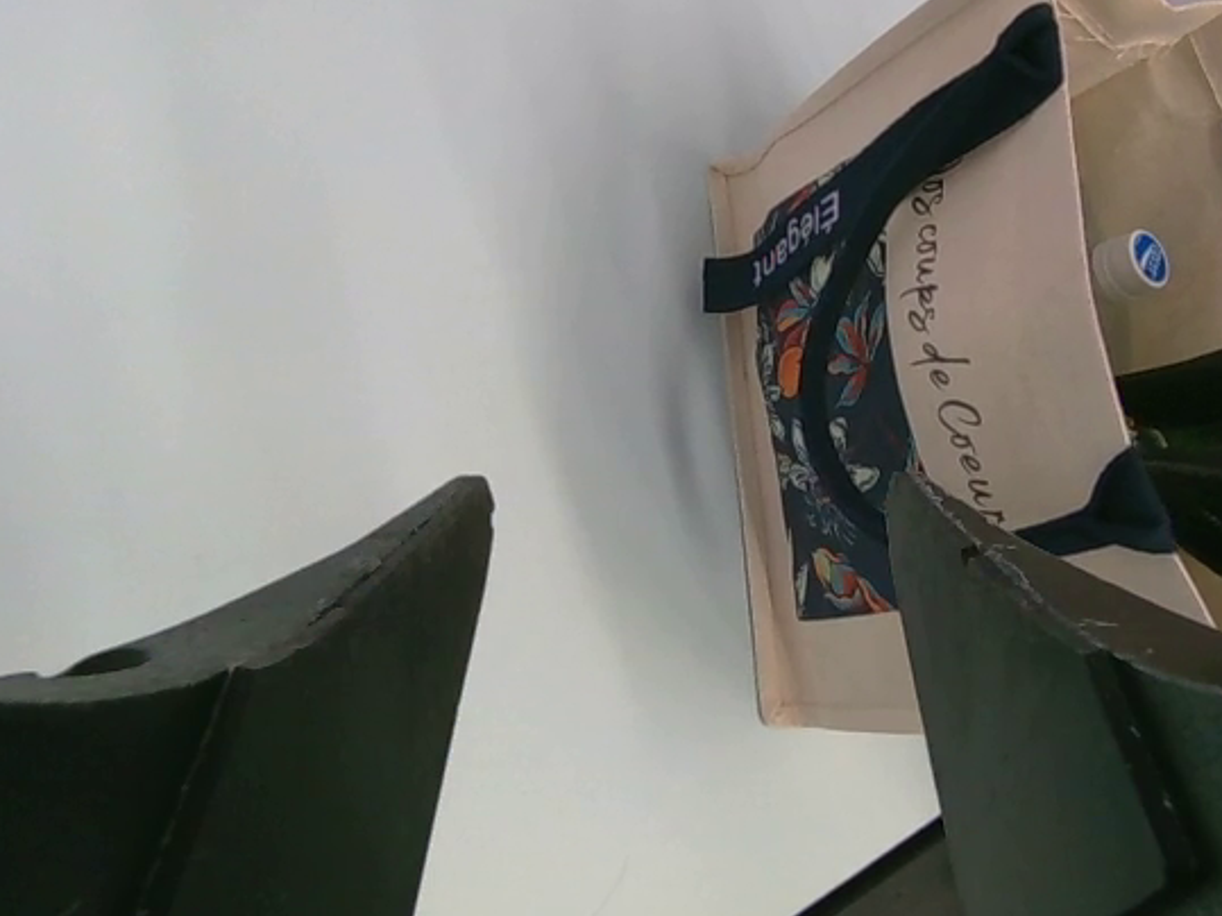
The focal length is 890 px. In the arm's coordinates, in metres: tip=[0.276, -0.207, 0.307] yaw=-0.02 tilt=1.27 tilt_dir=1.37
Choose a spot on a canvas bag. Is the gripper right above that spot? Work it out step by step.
Canvas bag: at (1125, 148)
Going straight down, the gripper lands at: (363, 623)
Gap right in the picture ≈ 0.332 m
Gap up in the picture ≈ 0.244 m
Picture right, in the arm's axes = (cos(yaw), sin(yaw)) = (cos(-0.02), sin(-0.02)) = (1.000, -0.020)
Picture up, in the arm's axes = (-sin(yaw), cos(yaw)) = (0.020, 1.000)
Move = gap right · picture right + gap up · picture up = 0.332 · (1.000, -0.020) + 0.244 · (0.020, 1.000) = (0.337, 0.237) m
Target = tip + move = (0.276, -0.207) + (0.337, 0.237) = (0.613, 0.030) m
Distance to move = √(0.337² + 0.237²) = 0.412 m
Lined up (within 0.02 m)? 0.412 ≥ 0.02, so no
